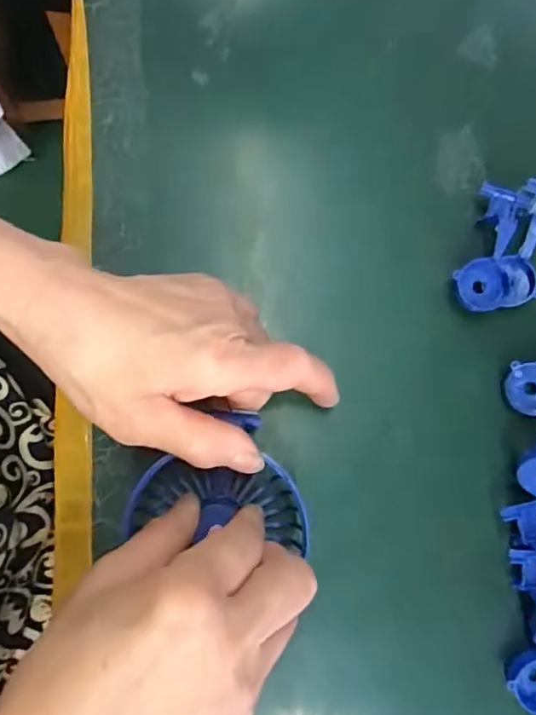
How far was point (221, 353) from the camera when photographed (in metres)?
0.23

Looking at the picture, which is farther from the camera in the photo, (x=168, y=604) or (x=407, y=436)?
(x=407, y=436)

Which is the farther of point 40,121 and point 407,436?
point 40,121

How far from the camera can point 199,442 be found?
250mm

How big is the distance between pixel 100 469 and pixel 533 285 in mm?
261

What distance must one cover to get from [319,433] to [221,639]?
165 millimetres

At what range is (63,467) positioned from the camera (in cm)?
29.9

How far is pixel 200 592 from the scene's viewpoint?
208 millimetres

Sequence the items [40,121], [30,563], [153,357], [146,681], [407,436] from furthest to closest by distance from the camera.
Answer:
1. [40,121]
2. [30,563]
3. [407,436]
4. [153,357]
5. [146,681]

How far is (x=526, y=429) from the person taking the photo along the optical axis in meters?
0.31

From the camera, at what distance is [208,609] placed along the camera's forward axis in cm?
20.5

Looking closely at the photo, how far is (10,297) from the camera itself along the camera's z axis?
9.11 inches

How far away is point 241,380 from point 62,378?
7.8 cm

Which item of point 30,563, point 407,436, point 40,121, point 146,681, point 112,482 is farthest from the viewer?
point 40,121

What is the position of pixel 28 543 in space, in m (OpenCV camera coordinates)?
(-0.158, 0.122, 0.363)

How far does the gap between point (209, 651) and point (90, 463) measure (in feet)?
0.44

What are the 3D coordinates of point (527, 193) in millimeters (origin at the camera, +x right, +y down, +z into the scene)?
(152, -96, 328)

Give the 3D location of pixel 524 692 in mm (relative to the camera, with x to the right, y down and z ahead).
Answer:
(128, 168, 289)

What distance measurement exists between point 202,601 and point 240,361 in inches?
3.71

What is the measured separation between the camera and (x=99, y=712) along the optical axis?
0.19 meters

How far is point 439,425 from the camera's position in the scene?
0.33 m

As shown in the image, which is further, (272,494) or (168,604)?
(272,494)
